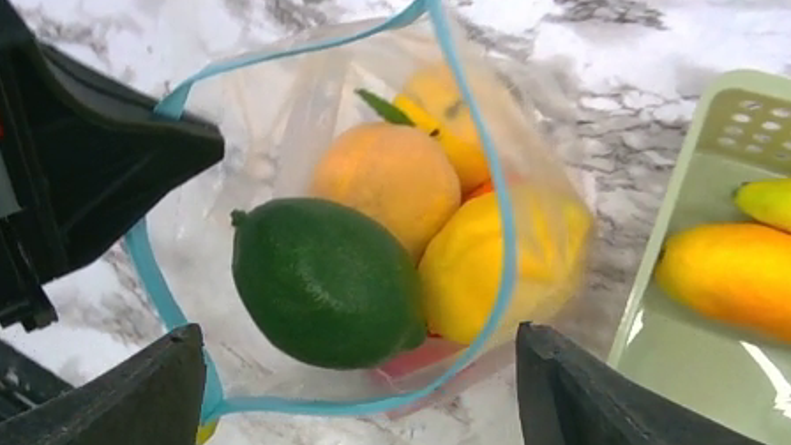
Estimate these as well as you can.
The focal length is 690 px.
If you covered the right half of this photo with your hand, would most of the yellow-orange fruit at (756, 276) still be visible? no
Turn this photo upside down. Is the gripper then to the left or right of the yellow-orange fruit at (756, 276)? right
